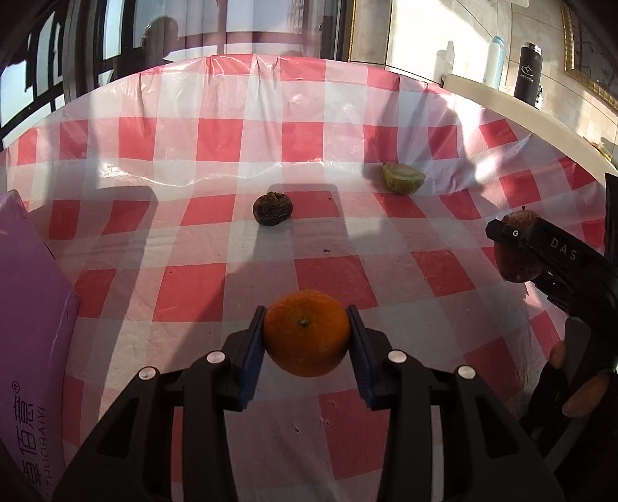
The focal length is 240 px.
the depth move for the orange at [307, 333] to reach the cut fruit at [404, 178], relative to the camera, is farther
To place the cut fruit at [404, 178] at the shrivelled fruit at [272, 209], the robot would have to move it horizontally to the left in the image.
Compared with the shrivelled fruit at [272, 209], the orange at [307, 333] is, in distance from the camera, closer.
